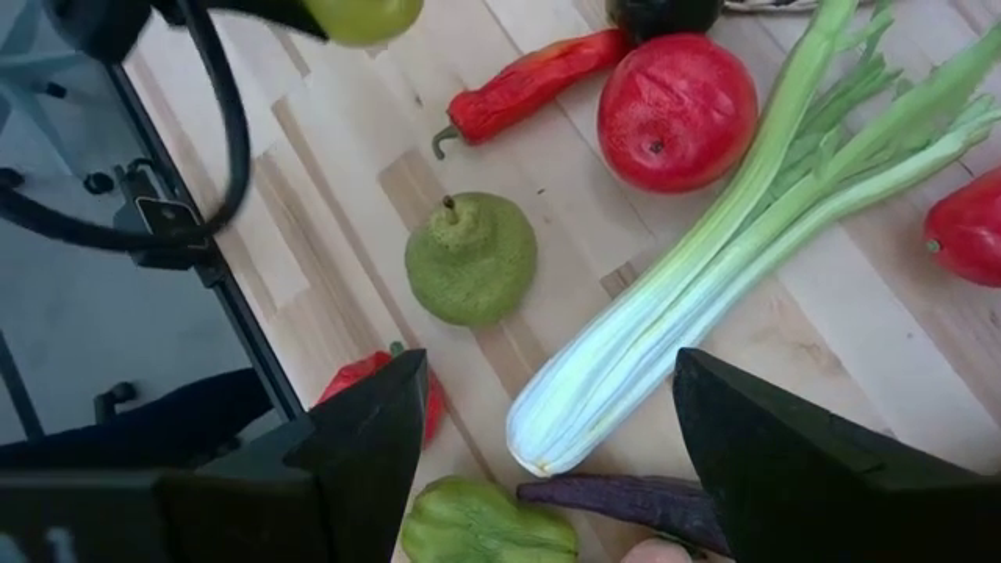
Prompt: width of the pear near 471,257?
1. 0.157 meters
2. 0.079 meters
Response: 2. 0.079 meters

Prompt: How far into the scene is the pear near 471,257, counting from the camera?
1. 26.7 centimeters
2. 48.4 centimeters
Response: 1. 26.7 centimeters

